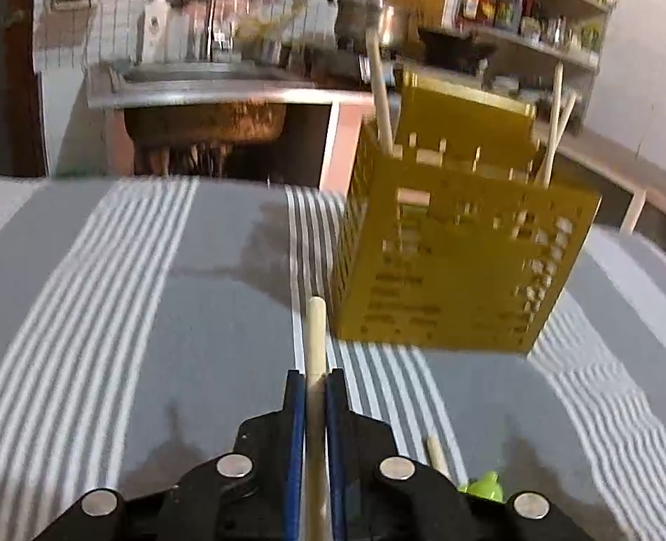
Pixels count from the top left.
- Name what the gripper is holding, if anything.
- a thin wooden stick
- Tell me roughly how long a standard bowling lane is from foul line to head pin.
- about 60 feet
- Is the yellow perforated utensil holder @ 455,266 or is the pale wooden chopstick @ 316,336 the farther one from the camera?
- The yellow perforated utensil holder.
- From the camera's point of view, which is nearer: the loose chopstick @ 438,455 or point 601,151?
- The loose chopstick @ 438,455.
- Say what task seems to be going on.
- putting sticks into a container
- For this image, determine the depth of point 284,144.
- ~128.7 cm.
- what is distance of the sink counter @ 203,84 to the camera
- ~92.9 cm.
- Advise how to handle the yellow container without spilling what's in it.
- keep it upright and steady
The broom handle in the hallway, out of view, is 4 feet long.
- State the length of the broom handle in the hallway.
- The broom handle is 4 feet long.
